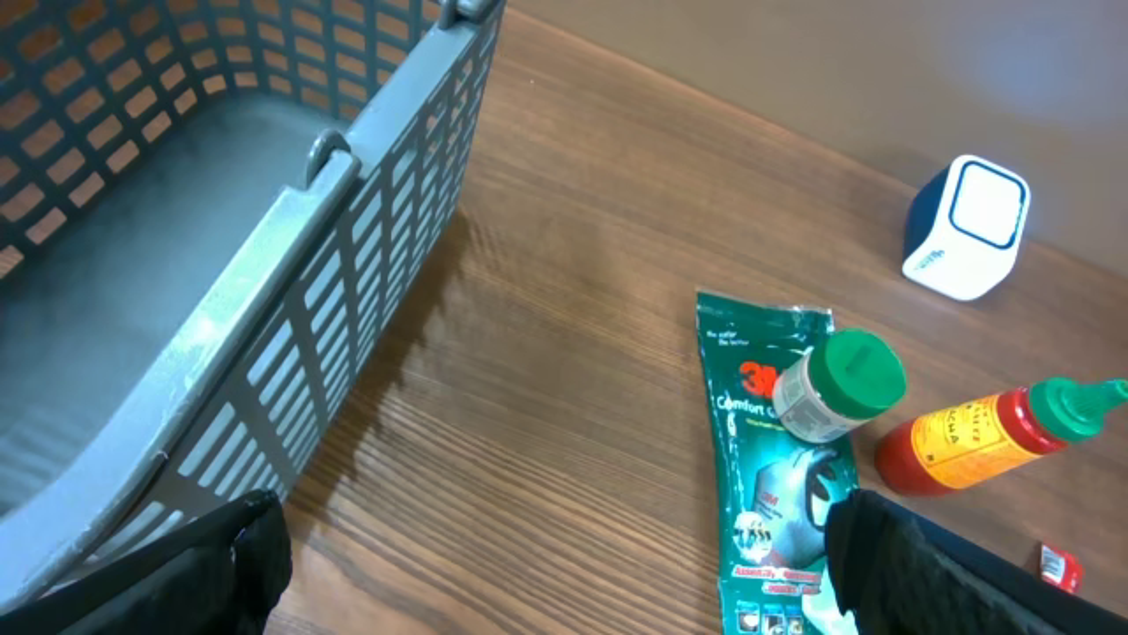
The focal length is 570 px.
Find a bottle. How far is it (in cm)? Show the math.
Position in the image: (961, 443)
Opposite edges: (993, 396), (1014, 467)
Apparent size = √((1014 - 993)² + (467 - 396)²) = 74 px
Actual size ≈ 5.1 cm
Distance from the camera = focal length × actual size / apparent size = 570 × 5.1 / 74 = 39.3 cm
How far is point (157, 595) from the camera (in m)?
0.067
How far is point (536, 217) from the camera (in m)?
0.543
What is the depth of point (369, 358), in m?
0.439
